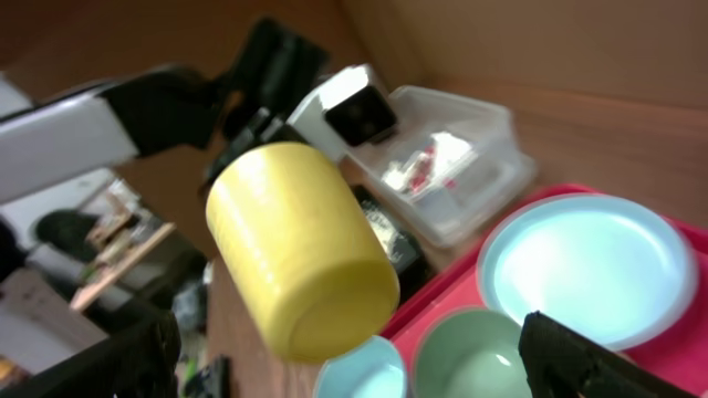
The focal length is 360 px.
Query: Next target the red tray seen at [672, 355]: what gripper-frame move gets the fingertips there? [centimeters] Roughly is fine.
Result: 25 centimetres right, then 16 centimetres down, then 14 centimetres forward.
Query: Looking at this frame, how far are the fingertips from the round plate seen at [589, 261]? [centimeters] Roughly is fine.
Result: 37 centimetres.
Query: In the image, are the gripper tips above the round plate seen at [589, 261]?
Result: No.
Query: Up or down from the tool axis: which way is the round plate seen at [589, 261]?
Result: Down.
